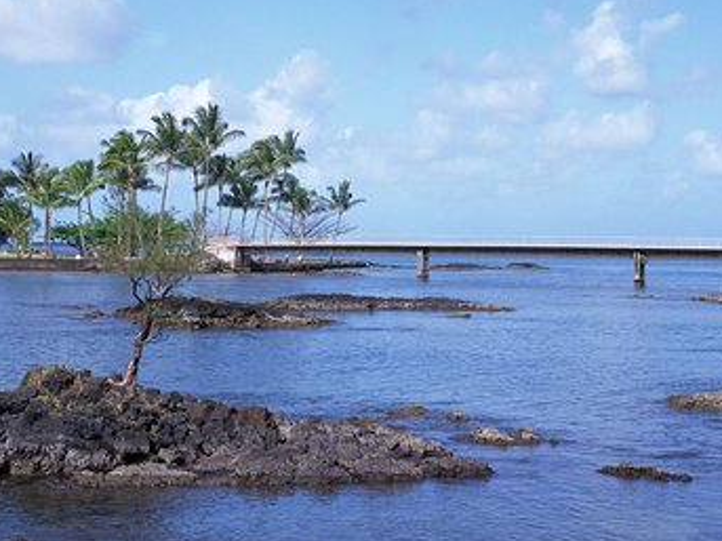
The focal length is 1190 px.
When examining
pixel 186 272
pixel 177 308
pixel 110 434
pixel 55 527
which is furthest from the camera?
pixel 177 308

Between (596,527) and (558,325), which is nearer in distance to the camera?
(596,527)

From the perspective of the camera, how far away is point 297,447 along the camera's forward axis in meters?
26.0

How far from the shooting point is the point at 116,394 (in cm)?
2831

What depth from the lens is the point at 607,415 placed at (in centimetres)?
3600

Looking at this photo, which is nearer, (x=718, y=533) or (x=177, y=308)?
(x=718, y=533)

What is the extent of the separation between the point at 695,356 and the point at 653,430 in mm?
22552

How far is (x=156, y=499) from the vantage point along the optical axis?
23.0 meters

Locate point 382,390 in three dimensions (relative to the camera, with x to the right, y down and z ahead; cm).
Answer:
(72, 412, 4082)

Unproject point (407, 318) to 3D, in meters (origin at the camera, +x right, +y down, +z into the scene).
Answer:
(3.03, 3.18, 78.00)

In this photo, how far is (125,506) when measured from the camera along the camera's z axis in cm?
2245

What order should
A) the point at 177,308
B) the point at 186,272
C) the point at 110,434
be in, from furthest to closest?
the point at 177,308
the point at 186,272
the point at 110,434

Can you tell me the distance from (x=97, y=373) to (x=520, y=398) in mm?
15147

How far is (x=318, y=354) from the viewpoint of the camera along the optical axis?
53.1 m

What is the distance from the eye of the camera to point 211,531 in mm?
21007

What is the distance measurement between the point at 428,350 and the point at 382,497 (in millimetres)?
32237

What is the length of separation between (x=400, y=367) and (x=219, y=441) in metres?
22.7

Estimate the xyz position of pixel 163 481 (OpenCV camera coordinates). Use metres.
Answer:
(-4.02, 4.28, 24.04)

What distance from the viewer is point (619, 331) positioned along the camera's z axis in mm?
68574

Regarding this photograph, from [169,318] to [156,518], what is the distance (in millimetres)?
46527

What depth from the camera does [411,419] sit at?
33.7 meters

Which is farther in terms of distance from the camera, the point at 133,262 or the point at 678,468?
the point at 133,262

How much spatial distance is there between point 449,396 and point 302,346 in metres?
18.3
